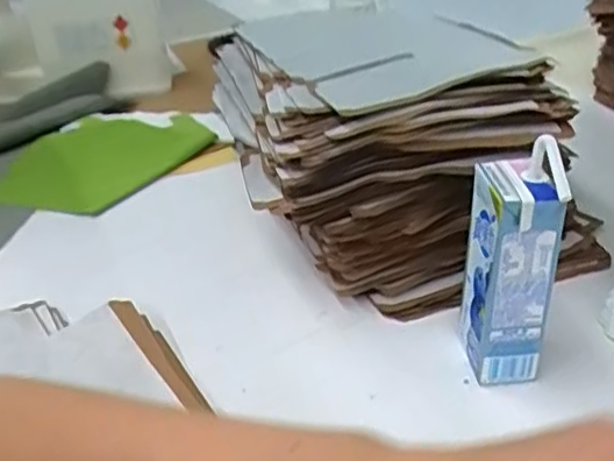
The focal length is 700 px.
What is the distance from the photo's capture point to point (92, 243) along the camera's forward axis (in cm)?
71.0

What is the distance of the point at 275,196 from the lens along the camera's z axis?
1.707 ft

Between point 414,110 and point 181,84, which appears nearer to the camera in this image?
point 414,110

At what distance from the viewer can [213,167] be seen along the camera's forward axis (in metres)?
0.748

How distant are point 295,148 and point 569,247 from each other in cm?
24.4

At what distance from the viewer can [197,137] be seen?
76.7 centimetres

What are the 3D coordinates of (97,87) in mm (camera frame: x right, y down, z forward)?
(-261, -177, 876)

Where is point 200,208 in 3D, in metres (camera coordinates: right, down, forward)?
(-0.110, -0.022, 0.730)

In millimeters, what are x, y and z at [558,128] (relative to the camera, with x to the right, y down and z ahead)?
(177, -72, 496)

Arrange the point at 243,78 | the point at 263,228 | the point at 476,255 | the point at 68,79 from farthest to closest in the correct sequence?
the point at 68,79, the point at 263,228, the point at 243,78, the point at 476,255

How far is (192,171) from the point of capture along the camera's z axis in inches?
29.21

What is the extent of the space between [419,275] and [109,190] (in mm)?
413

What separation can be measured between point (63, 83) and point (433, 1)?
0.694 meters

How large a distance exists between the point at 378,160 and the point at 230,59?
231mm

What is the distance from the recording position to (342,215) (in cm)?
50.7

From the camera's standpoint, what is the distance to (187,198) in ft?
2.381

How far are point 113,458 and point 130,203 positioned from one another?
1.483ft

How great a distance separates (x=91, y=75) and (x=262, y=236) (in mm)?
300

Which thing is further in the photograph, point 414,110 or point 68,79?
point 68,79

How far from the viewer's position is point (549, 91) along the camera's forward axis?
1.699ft

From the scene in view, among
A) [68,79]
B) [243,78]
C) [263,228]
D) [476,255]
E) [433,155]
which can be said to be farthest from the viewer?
[68,79]

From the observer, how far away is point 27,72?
878 mm

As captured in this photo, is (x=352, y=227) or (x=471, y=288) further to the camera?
(x=352, y=227)
